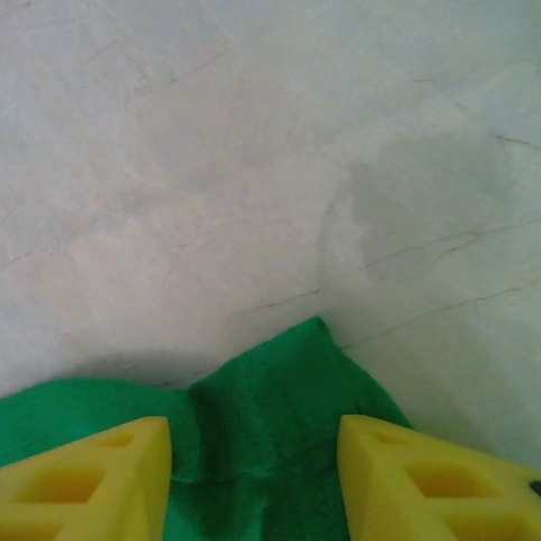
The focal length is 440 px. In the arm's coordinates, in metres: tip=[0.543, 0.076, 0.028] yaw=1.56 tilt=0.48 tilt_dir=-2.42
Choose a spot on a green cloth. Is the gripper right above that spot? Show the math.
Green cloth: at (255, 427)
Where the gripper would land: (256, 433)
Offset right in the image: about 0.000 m
Offset up in the image: about 0.001 m
Image right, in the arm's axes = (cos(yaw), sin(yaw)) = (cos(1.56), sin(1.56)) = (0.011, 1.000)
Image up, in the arm's axes = (-sin(yaw), cos(yaw)) = (-1.000, 0.011)
Move = offset right * image right + offset up * image up = 0.000 * (0.011, 1.000) + 0.001 * (-1.000, 0.011) = (-0.001, 0.000) m
Target = tip + move = (0.543, 0.076) + (-0.001, 0.000) = (0.542, 0.076) m
Distance to move = sqrt((-0.001)^2 + 0.000^2) = 0.001 m
Lined up (within 0.02 m)? 0.001 < 0.02, so yes
